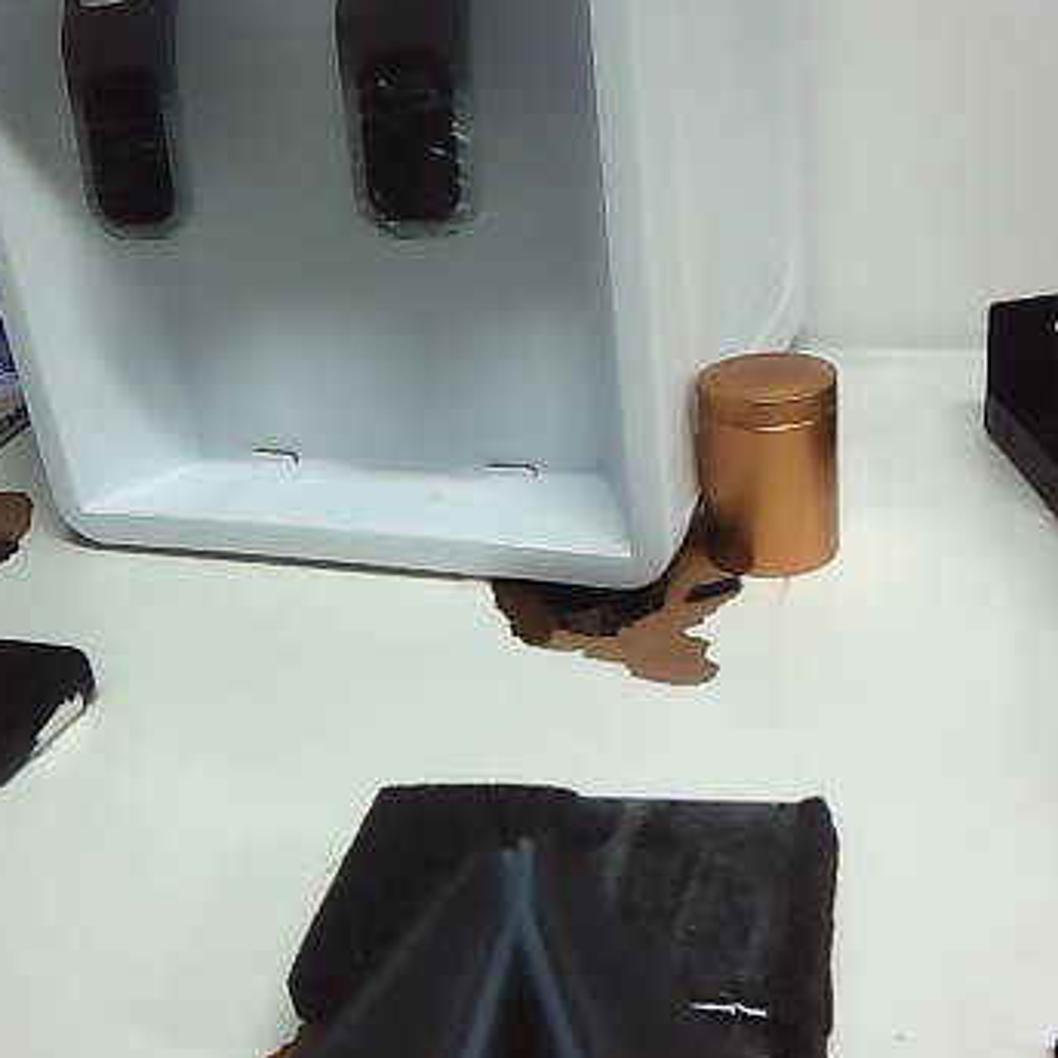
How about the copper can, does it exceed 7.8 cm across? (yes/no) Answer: No
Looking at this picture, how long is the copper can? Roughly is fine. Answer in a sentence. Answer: Along its longest axis, the copper can measures 7 cm.
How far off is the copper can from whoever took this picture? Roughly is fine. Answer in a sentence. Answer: The copper can lies at roughly 45 cm from the camera.
